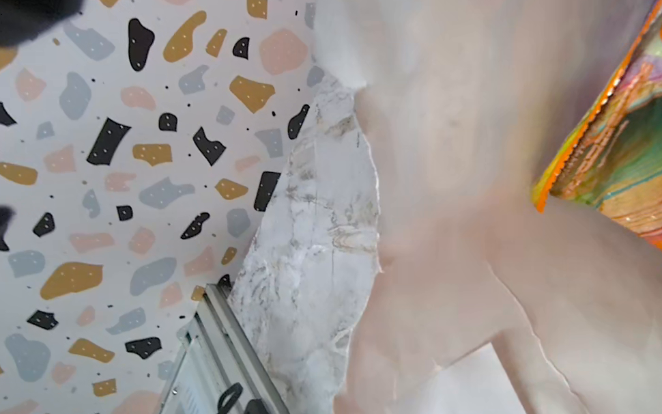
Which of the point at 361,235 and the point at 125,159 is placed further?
the point at 125,159

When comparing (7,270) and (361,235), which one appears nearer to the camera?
(361,235)

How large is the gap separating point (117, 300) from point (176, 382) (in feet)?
0.428

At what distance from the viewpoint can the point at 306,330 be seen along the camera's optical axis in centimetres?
47.3

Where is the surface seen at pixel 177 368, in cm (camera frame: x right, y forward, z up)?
(-20.2, 69.0, -20.8)

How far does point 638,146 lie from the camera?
0.130m

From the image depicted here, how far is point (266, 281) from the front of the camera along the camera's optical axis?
560 mm

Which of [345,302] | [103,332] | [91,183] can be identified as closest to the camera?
[345,302]

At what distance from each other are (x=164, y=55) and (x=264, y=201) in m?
0.209

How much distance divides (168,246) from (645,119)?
604mm

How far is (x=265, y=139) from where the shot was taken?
2.130 feet

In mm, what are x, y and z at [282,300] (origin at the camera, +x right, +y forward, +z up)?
(-48, 522, -96)

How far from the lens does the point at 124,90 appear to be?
56.7 centimetres

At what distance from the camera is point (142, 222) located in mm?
623

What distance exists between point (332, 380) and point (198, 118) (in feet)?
1.139

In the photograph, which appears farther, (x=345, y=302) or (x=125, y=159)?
(x=125, y=159)

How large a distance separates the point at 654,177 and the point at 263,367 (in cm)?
45.9

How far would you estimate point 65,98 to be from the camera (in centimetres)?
54.9

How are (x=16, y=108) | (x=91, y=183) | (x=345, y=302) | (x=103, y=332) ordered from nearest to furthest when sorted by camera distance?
(x=345, y=302) < (x=16, y=108) < (x=91, y=183) < (x=103, y=332)

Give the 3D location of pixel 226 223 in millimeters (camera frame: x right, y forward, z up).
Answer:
(-134, 668, -22)

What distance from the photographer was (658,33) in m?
0.111

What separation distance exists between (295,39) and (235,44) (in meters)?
0.076

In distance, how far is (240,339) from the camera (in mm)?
576
